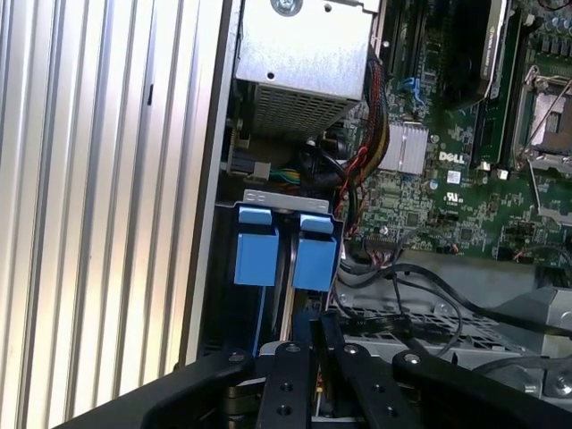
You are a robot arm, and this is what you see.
the ribbed table near <97, 178> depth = 31.3 centimetres.
distance the ribbed table near <97, 178> to the point at <92, 175> = 0.5 centimetres.
proximity winner the point at <92, 175> vs the point at <380, 113> = The point at <380, 113>.
the point at <436, 210> observed depth = 33.9 centimetres.
the point at <151, 177> farther than the point at <239, 232> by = 14.4 centimetres.
the point at <391, 106> depth estimate = 32.5 centimetres.
range to the point at <114, 338> = 32.1 centimetres.
